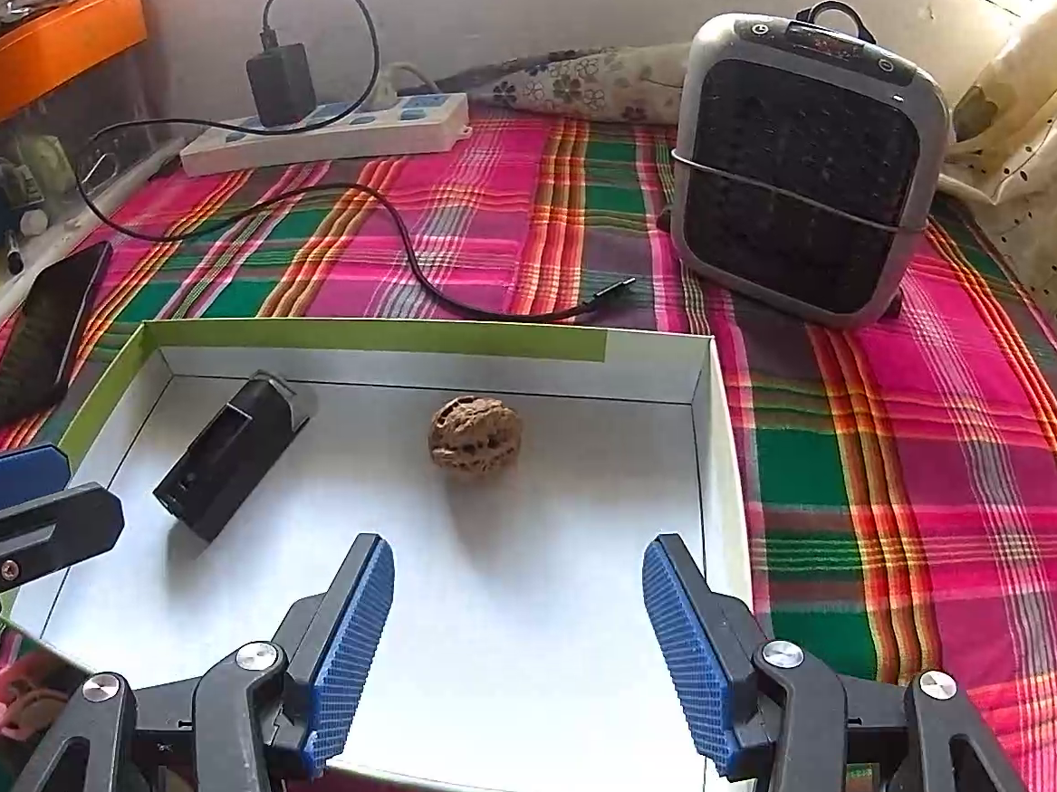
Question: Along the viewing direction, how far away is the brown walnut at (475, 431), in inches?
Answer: 6.8 in

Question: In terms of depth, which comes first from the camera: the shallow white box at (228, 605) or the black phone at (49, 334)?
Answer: the shallow white box

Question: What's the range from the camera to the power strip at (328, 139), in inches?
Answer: 14.9 in

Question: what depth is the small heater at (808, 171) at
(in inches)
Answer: 7.4 in

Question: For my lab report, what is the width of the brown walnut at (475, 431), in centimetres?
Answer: 2.9 cm

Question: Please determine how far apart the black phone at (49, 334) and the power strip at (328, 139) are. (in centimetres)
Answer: 24.9 cm

